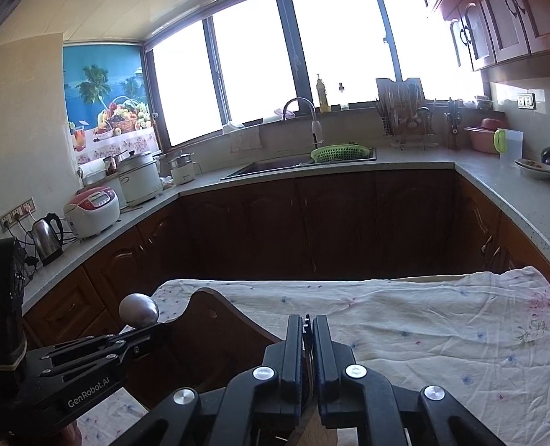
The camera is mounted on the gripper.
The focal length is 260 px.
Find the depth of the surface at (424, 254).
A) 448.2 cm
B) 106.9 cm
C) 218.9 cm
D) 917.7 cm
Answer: B) 106.9 cm
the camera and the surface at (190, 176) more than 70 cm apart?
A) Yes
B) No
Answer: A) Yes
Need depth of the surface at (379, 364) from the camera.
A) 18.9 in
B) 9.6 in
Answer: B) 9.6 in
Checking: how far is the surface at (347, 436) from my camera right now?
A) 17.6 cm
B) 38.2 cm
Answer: A) 17.6 cm
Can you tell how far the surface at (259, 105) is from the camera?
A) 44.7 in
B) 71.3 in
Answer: B) 71.3 in
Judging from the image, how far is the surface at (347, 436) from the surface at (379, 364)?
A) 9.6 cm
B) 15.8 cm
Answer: A) 9.6 cm
